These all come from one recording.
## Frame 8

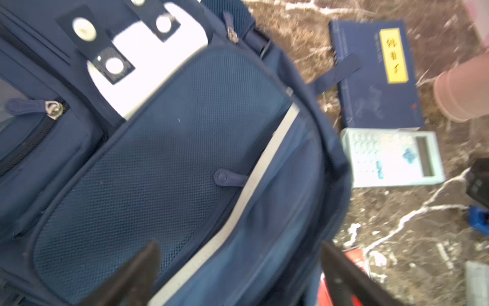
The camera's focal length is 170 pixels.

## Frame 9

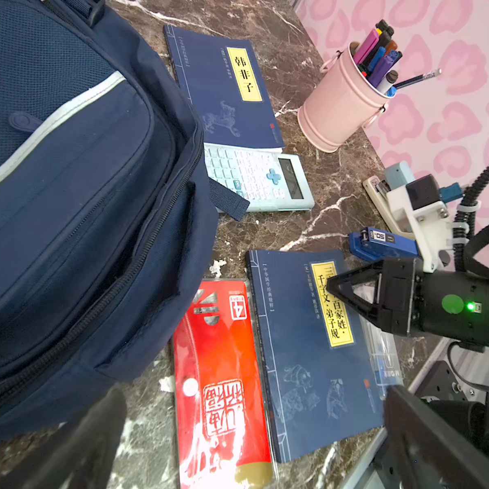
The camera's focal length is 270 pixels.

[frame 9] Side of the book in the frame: right.
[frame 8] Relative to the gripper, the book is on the right.
